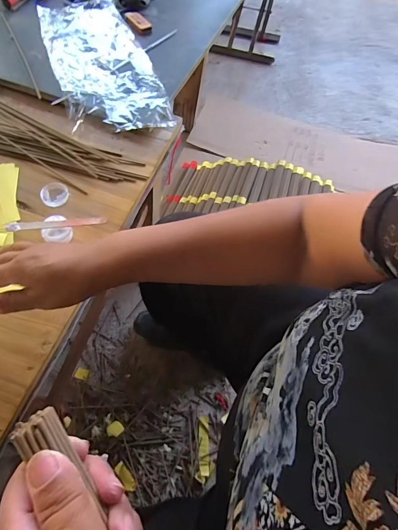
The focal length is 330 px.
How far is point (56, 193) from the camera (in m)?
0.465
